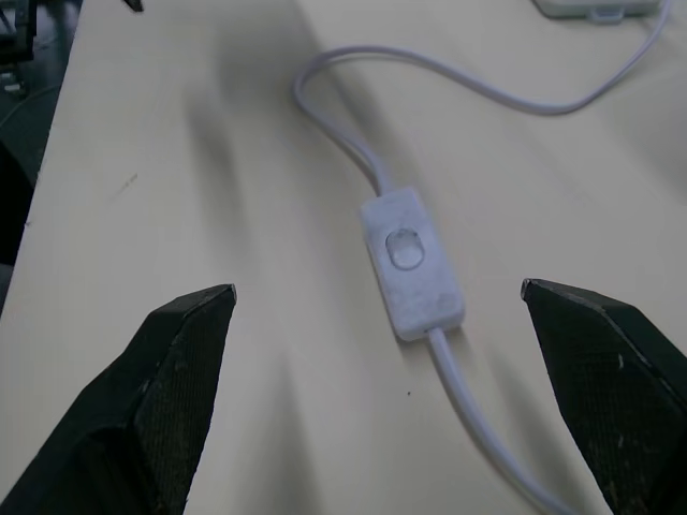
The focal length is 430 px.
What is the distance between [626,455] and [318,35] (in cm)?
27.9

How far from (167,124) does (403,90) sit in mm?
134

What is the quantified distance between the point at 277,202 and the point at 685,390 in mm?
165

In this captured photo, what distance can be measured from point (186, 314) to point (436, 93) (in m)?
0.218

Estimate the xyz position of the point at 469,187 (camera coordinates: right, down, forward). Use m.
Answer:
(0.064, -0.034, 0.206)

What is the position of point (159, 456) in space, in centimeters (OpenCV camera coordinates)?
(-2.7, 3.0, 6.3)

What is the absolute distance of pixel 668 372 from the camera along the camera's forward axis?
0.061 m

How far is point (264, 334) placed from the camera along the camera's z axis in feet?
0.533

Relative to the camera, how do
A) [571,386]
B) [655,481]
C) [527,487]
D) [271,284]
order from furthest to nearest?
[271,284], [527,487], [571,386], [655,481]

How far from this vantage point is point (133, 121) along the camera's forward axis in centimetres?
22.8

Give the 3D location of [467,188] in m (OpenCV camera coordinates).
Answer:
(0.063, -0.034, 0.206)

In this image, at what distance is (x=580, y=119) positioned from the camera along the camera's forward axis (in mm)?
234

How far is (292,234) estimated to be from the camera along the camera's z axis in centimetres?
18.8

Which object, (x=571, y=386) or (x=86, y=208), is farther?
(x=86, y=208)

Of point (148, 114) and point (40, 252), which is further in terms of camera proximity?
point (148, 114)

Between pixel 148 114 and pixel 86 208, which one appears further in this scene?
pixel 148 114

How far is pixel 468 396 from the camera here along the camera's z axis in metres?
0.146

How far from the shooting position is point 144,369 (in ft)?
0.210

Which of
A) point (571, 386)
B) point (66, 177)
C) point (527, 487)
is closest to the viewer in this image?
point (571, 386)

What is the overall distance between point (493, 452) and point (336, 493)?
5.3 centimetres

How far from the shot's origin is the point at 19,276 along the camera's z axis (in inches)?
7.00

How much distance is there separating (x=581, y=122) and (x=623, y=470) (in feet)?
0.711

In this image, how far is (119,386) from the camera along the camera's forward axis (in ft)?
0.204
